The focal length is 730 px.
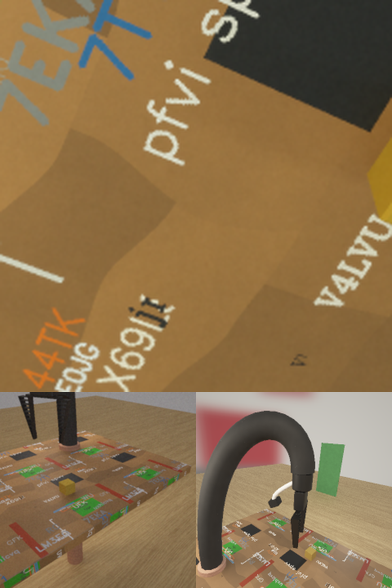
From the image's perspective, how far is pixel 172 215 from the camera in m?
0.284

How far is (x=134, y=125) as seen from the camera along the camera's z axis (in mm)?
265

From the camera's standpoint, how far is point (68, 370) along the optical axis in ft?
1.080

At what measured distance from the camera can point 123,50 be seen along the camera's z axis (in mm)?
250
